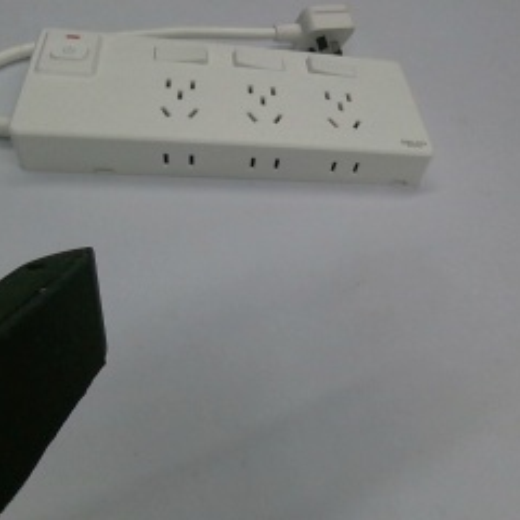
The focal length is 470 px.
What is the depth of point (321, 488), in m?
0.174
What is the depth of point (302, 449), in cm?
18.1
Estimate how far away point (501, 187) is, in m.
0.286
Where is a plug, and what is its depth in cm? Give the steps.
Position in the image: (319, 33)
Edges: (276, 29), (354, 29)
Size in pixels = 354 − 276 = 78 px
Actual size ≈ 5.1 cm
Depth = focal length × actual size / size in pixels = 470 × 5.1 / 78 = 30.7 cm
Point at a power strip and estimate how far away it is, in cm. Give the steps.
Position in the image: (137, 105)
Edges: (21, 98), (417, 114)
Size in pixels = √((417 − 21)² + (114 − 98)²) = 396 px
Actual size ≈ 20.7 cm
Depth = focal length × actual size / size in pixels = 470 × 20.7 / 396 = 24.6 cm
